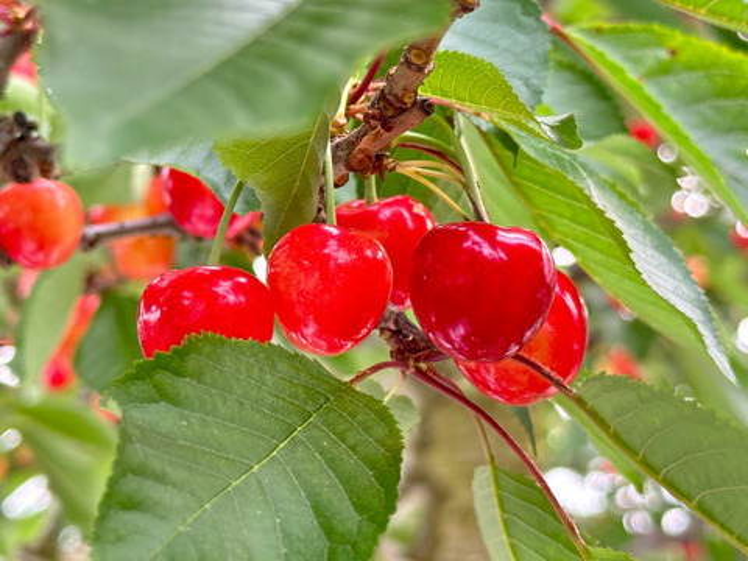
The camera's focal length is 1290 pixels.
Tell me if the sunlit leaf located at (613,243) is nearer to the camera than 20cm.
no
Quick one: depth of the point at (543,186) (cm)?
roughly 26.1cm
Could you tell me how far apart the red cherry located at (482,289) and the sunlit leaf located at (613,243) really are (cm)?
roughly 4.0cm
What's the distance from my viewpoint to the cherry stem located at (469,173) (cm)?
roughly 23.7cm
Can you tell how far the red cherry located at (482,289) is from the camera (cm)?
roughly 21.8cm
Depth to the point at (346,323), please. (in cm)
roughly 21.8cm
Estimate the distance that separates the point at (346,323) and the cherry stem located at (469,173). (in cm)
roughly 4.0cm
